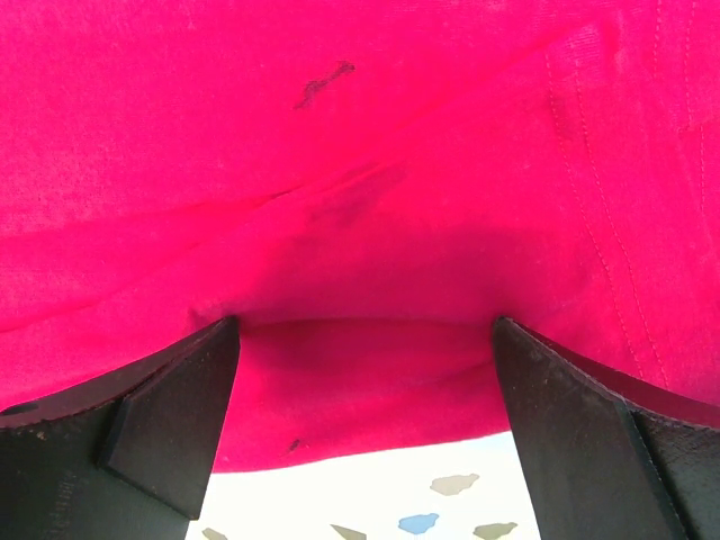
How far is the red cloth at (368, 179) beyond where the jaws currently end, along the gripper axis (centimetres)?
2.9
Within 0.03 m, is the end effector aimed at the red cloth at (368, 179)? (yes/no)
no
